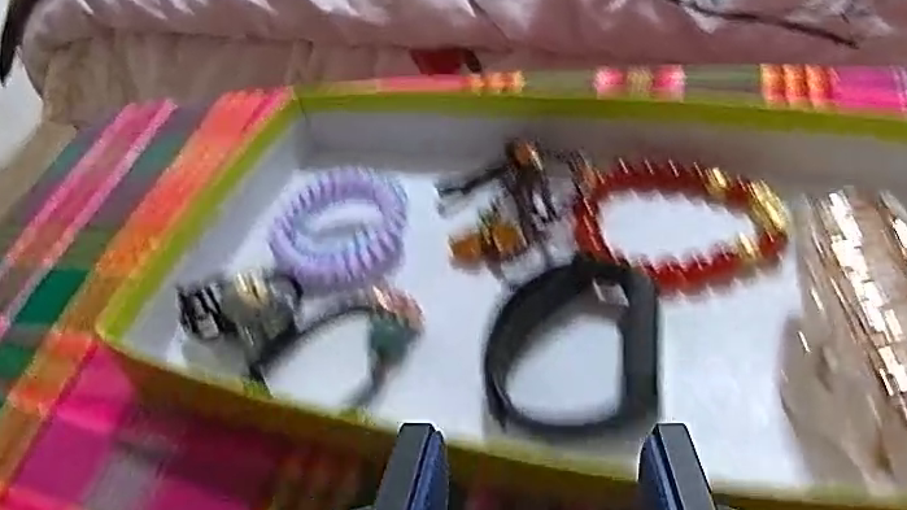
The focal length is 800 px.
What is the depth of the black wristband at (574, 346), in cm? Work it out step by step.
Physical span ≈ 5.3 cm
Endpoints: (484, 348), (657, 345)
Span in the image = √((657 − 484)² + (348 − 345)²) = 173 px
Depth = focal length × physical span ÷ span in the image = 800 × 5.3 ÷ 173 = 24.5 cm
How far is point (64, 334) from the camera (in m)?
0.30
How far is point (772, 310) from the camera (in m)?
0.25
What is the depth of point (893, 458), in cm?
17.1
